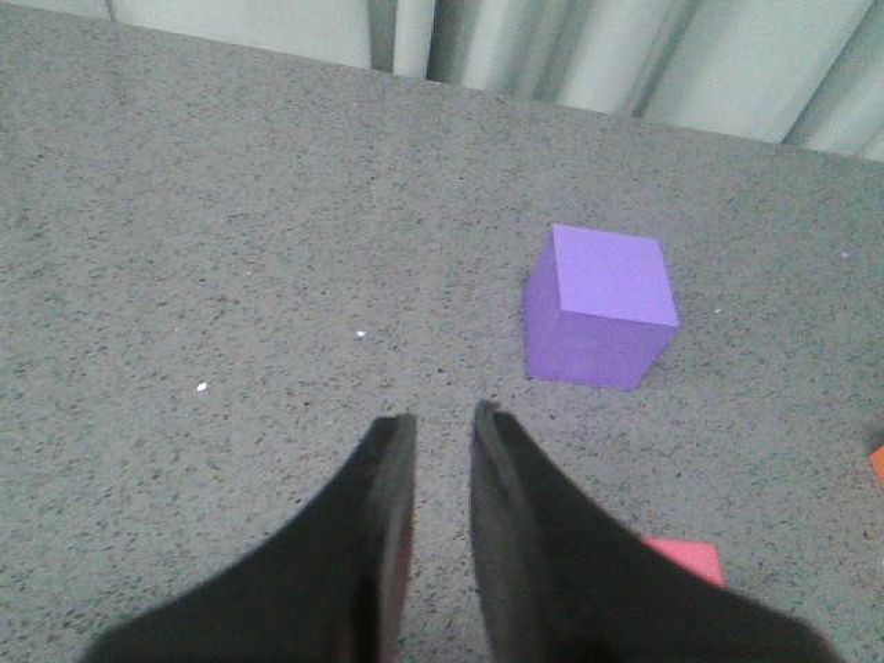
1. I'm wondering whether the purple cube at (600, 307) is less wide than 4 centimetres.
No.
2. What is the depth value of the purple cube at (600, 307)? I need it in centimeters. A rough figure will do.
33 centimetres.
